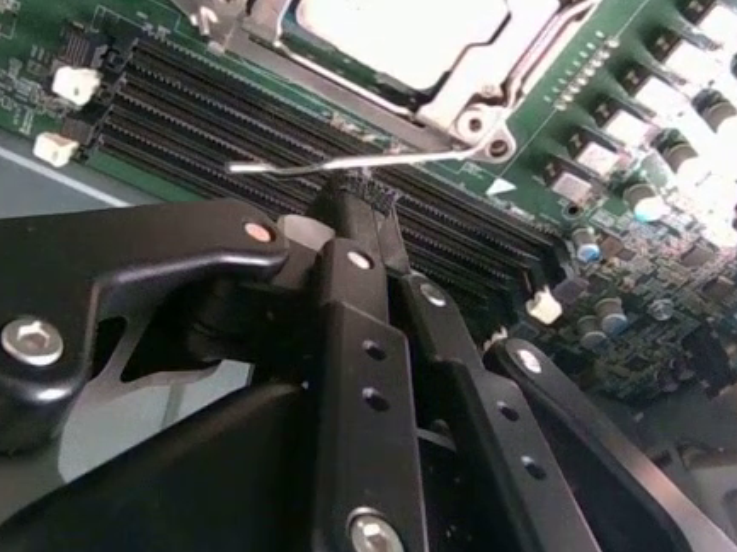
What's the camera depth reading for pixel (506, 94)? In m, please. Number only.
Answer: 0.172
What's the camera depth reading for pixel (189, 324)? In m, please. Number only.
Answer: 0.106
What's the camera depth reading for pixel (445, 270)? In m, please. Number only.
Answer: 0.214
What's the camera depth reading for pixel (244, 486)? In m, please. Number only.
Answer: 0.072
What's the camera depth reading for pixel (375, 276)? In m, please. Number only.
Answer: 0.122
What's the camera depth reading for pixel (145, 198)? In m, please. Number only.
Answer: 0.194
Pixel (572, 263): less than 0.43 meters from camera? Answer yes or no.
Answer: Yes.
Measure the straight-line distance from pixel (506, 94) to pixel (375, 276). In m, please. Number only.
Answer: 0.076
